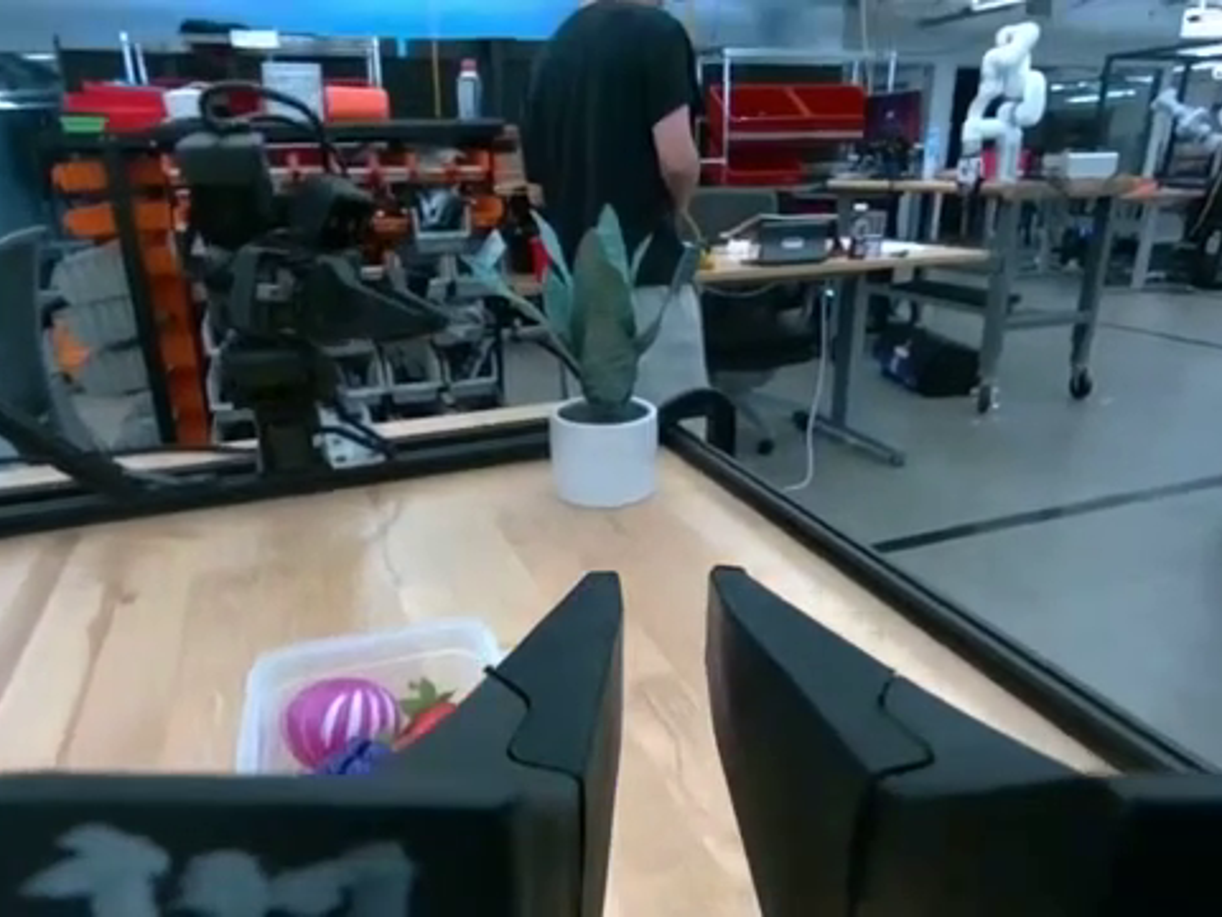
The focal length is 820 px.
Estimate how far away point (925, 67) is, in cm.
556.7
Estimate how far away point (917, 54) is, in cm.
556.7
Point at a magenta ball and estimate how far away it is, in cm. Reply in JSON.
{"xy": [342, 711], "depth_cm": 38.0}
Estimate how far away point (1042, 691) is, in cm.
43.6
